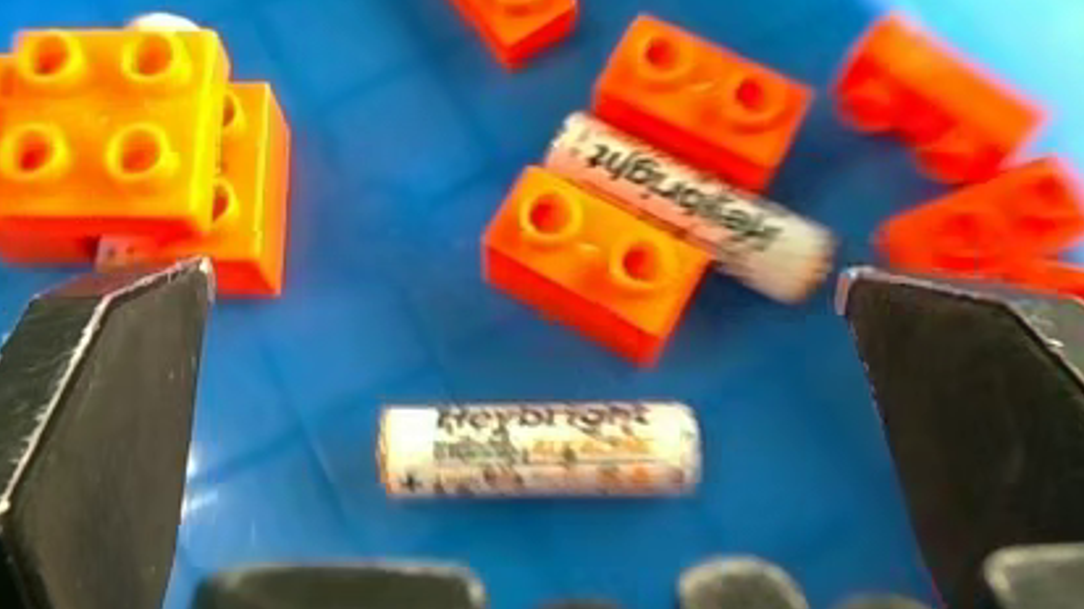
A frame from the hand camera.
Which side, right or left, should the arm veer to deliberately nudge the larger orange block at (707, 103)?

Right

If the camera swivels sideways, in which direction, right or left, is the larger orange block at (707, 103) lost before it is ever centred?

Left

